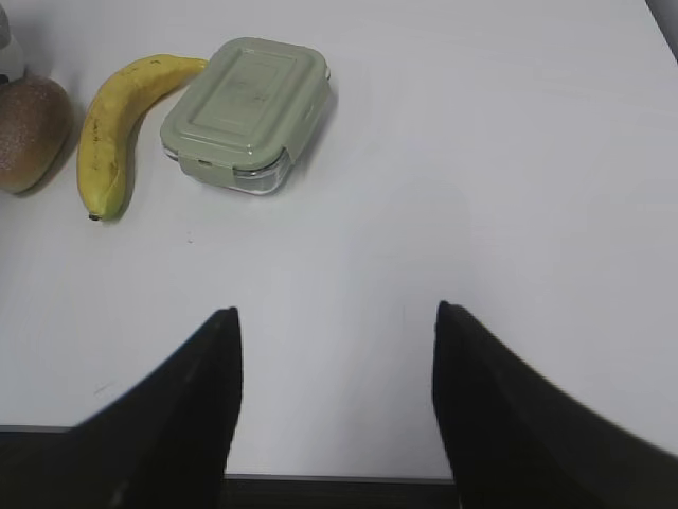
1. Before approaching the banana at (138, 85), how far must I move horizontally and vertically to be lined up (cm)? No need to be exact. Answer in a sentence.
The end effector points straight at the banana at (138, 85) after shifting 17 cm left and 0 cm up.
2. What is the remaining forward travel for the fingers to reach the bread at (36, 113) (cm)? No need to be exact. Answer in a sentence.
Counting only the direction the gripper points, the bread at (36, 113) is ahead of the jaw tips by 34 cm.
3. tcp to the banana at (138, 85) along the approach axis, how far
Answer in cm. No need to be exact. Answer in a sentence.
The banana at (138, 85) lies ahead of the gripper tips, along the gripper axis, by 39 cm.
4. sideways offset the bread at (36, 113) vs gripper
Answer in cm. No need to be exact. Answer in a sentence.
The TCP must translate sideways to align with the bread at (36, 113), by 24 cm left.
